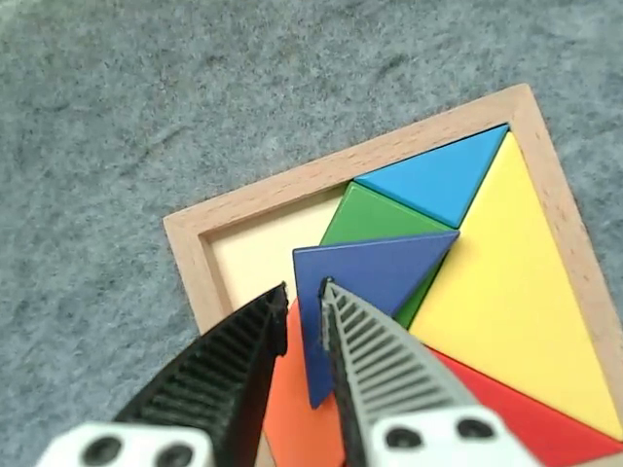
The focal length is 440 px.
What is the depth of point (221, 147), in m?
0.150
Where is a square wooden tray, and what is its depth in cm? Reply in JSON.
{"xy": [389, 153], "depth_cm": 13.4}
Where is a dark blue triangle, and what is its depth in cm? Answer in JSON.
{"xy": [369, 277], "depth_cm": 12.7}
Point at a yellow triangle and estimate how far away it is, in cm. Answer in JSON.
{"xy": [497, 291], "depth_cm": 12.9}
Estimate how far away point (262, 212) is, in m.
0.143
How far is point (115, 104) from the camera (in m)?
0.155
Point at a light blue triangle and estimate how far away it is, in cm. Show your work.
Pixel: (437, 181)
Edges: (430, 151), (457, 226)
Span in pixels = √((457 - 430)² + (226 - 151)²) = 80 px
Actual span ≈ 2.4 cm
Distance = focal length · actual span / span in pixels = 440 · 2.4 / 80 = 13.2 cm
